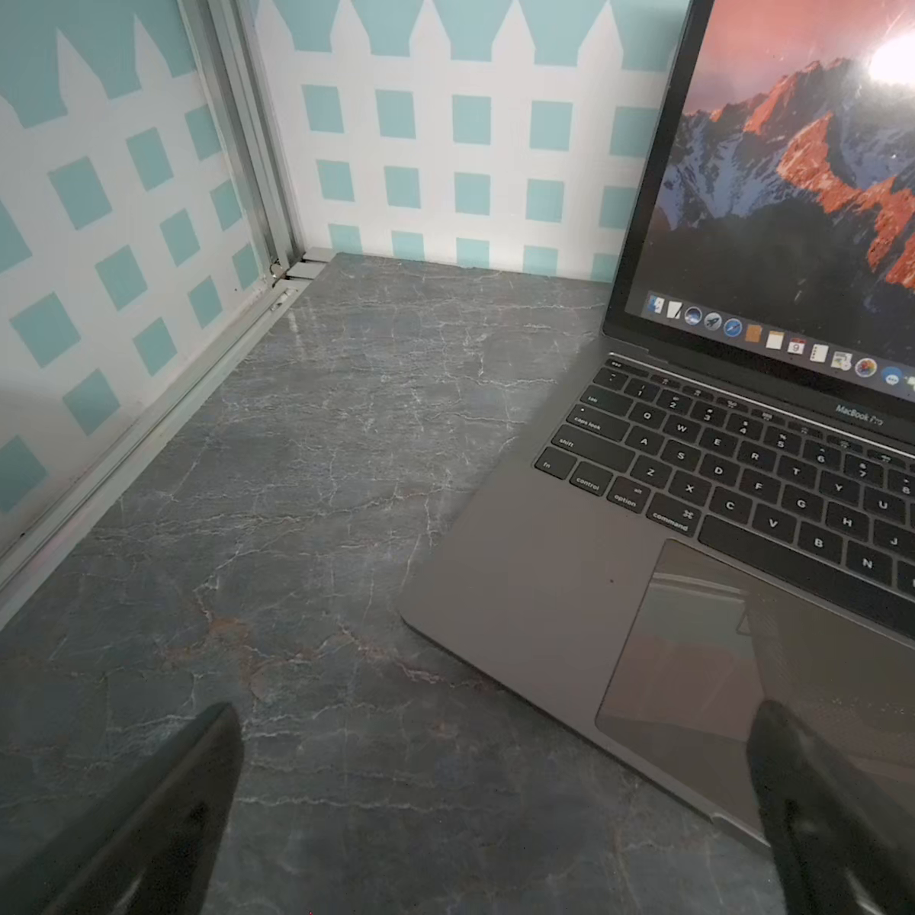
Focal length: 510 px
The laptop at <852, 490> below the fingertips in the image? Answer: no
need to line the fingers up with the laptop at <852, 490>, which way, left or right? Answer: right
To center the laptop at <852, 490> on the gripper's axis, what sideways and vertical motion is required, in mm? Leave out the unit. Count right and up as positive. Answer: (177, -44)
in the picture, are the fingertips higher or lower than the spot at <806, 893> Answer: higher
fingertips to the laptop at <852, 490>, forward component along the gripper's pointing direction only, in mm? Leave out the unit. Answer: 152
